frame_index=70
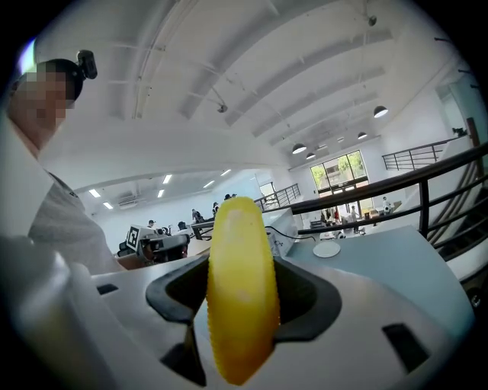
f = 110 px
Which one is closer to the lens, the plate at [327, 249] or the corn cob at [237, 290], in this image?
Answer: the corn cob
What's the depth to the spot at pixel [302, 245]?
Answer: approx. 69.2 centimetres
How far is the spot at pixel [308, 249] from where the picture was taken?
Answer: approx. 61.9 centimetres
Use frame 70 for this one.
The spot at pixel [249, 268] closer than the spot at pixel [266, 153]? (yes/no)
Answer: yes
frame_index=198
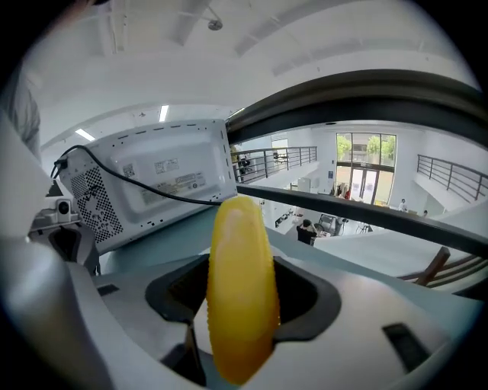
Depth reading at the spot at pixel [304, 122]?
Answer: approx. 15.9 centimetres
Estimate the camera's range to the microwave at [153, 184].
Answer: approx. 19.9 centimetres
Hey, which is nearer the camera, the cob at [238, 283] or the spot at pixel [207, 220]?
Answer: the cob at [238, 283]
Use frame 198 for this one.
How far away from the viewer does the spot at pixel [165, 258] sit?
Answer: approx. 17.3 centimetres
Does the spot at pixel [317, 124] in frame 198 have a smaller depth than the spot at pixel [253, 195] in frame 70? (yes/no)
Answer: yes
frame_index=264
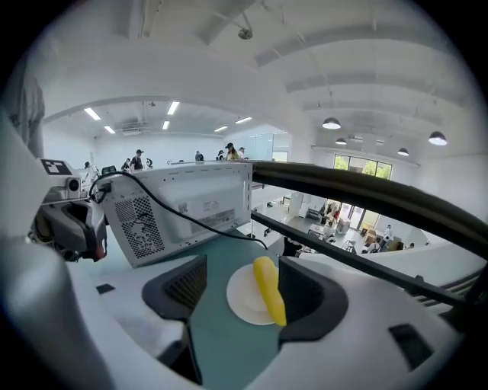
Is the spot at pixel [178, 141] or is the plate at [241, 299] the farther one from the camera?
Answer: the spot at pixel [178, 141]
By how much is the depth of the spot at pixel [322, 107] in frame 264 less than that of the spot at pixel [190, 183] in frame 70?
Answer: 243.2 centimetres
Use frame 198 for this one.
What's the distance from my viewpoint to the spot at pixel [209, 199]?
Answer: approx. 29.6 centimetres
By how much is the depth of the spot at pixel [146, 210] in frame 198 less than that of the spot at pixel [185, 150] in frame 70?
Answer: 213.3 centimetres
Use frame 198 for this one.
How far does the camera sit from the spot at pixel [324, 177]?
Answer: approx. 587.1 centimetres
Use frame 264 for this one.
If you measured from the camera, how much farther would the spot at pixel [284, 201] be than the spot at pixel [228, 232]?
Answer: approx. 606.9 centimetres
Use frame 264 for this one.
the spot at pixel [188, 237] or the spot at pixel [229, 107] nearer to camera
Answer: the spot at pixel [188, 237]
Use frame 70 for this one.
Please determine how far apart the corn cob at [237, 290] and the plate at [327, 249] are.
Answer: approx. 68.3 centimetres
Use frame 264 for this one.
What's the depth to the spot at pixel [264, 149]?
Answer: approx. 493.2 centimetres
